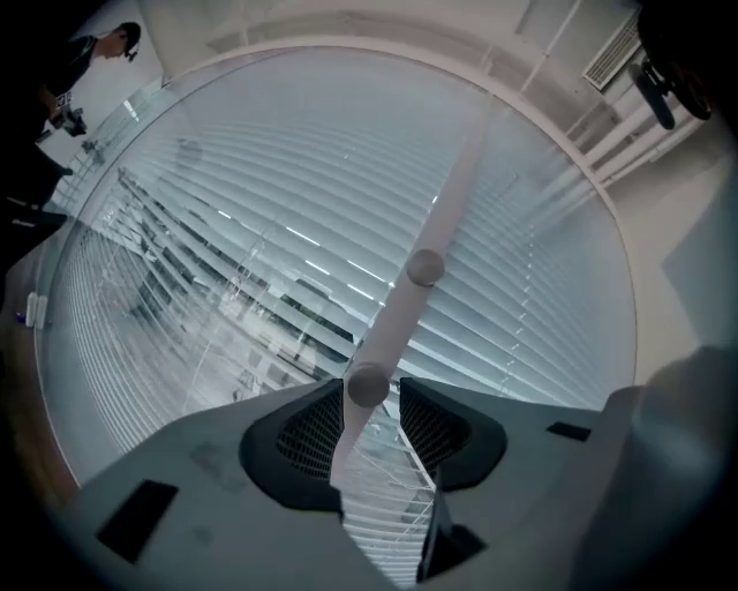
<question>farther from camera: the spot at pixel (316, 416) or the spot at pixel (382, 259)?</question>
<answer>The spot at pixel (382, 259)</answer>
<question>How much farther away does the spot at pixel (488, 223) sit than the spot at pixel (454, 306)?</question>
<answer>About 4.5 centimetres</answer>
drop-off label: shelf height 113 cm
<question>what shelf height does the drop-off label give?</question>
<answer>the label gives a shelf height of 113 cm.</answer>
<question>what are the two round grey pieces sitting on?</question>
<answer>they're on the long pale bar.</answer>
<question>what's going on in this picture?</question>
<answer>a gripper is in front of a shiny, see-through or reflective surface with slatted lines across it and a pale bar with two round grey pieces, while someone stands off to the left.</answer>
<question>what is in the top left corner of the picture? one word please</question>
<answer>person</answer>
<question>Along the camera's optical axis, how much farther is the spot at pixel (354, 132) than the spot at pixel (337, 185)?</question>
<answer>About 3.8 centimetres</answer>
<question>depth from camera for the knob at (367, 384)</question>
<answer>About 10.9 centimetres</answer>
